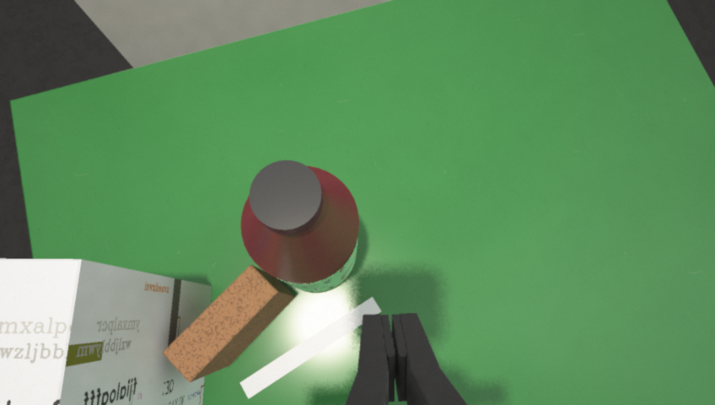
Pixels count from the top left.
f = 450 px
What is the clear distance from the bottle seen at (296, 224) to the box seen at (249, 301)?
0.005 m
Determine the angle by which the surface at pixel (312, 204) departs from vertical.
90°
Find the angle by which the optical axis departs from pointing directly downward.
14°
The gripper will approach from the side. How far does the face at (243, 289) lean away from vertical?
90°
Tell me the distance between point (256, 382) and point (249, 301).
0.106 m
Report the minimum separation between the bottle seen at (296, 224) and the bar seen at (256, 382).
0.021 m
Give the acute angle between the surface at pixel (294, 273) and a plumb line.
27°
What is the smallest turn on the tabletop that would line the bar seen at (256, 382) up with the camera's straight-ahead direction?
54°
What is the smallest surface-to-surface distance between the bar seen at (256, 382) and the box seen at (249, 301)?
0.015 m
